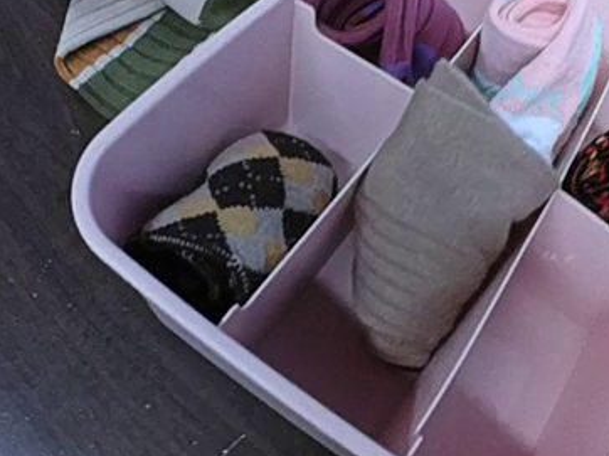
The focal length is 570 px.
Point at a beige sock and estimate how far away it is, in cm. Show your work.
Location: (450, 182)
Opposite edges: (367, 174), (490, 265)
Span in pixels = sqrt((490 - 367)**2 + (265 - 174)**2) = 153 px
True span ~ 5.1 cm
Distance = focal length * true span / span in pixels = 570 * 5.1 / 153 = 19.0 cm
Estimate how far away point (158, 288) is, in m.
0.141
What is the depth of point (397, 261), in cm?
18.6
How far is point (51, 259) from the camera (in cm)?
22.8
